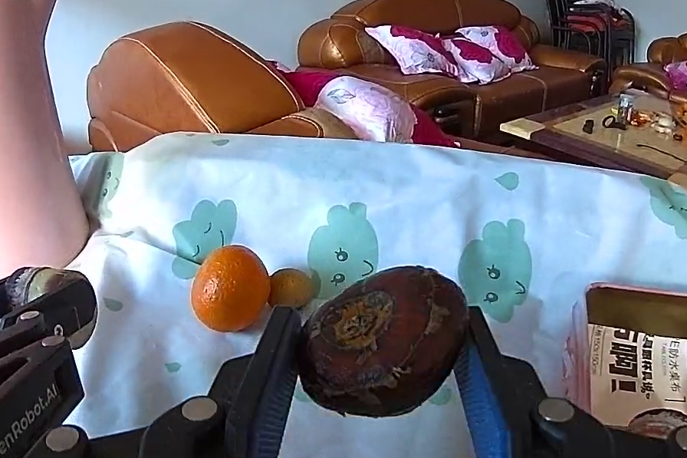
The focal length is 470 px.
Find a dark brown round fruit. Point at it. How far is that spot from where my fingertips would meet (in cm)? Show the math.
Where the fingertips would meet: at (376, 328), depth ≈ 12.9 cm
Dark brown round fruit: at (383, 353), depth ≈ 9.6 cm
Forward = object depth - fingertip depth = 9.6 - 12.9 = -3.3 cm
Right of the fingertips ≈ 0.1 cm
Down from the fingertips ≈ -0.4 cm
Total distance = √(forward² + right² + down²) = √((-3.3)² + 0.1² + (-0.4)²) = 3.3 cm
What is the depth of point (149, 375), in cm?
20.7
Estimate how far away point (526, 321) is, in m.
0.241
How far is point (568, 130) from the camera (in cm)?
159.7
